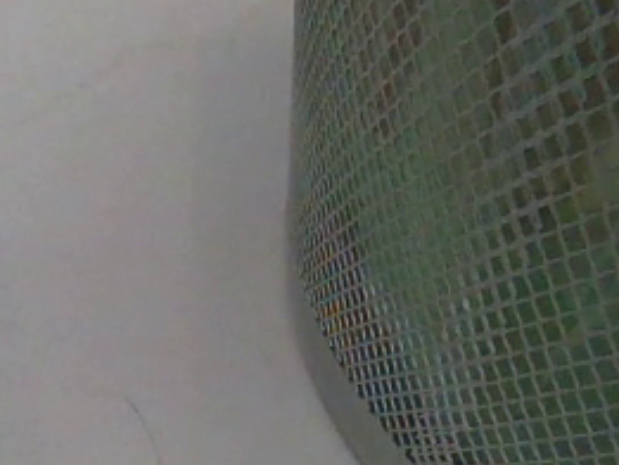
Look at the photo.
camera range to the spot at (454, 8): 4.8 in
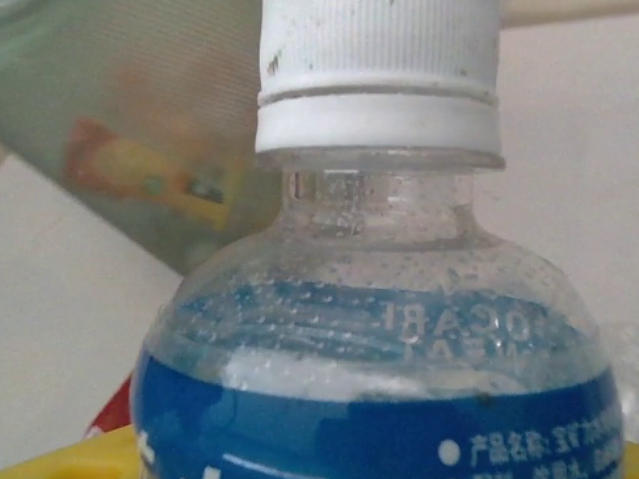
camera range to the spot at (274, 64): 2.9 in
